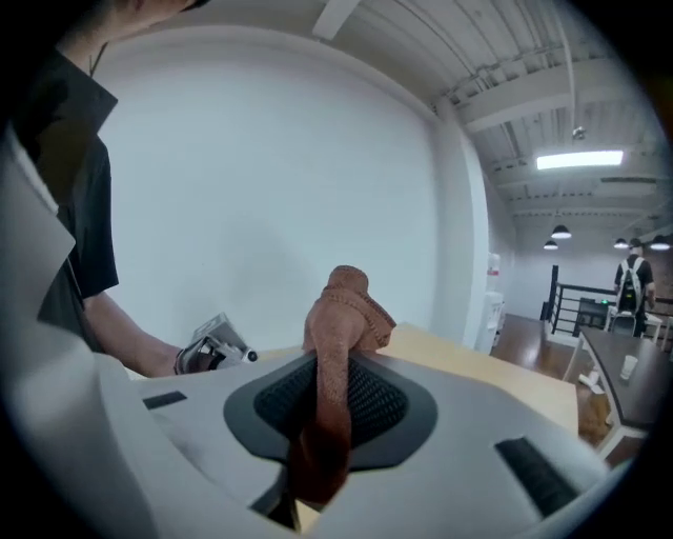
quick check: pixel (452, 356) or pixel (473, 239) closer to cam?
A. pixel (473, 239) B. pixel (452, 356)
Answer: B. pixel (452, 356)
quick check: pixel (402, 283) or pixel (476, 322) closer to cam?
A. pixel (476, 322) B. pixel (402, 283)
Answer: B. pixel (402, 283)
quick check: pixel (431, 359) or pixel (363, 202) closer to cam?
A. pixel (363, 202) B. pixel (431, 359)
Answer: B. pixel (431, 359)
How far is pixel (363, 202) away from pixel (431, 359)?
A. 306.1cm B. 85.1cm C. 161.4cm
Answer: B. 85.1cm
What distance is pixel (274, 300) from the camera at?
A. 35.2cm B. 64.9cm
Answer: B. 64.9cm
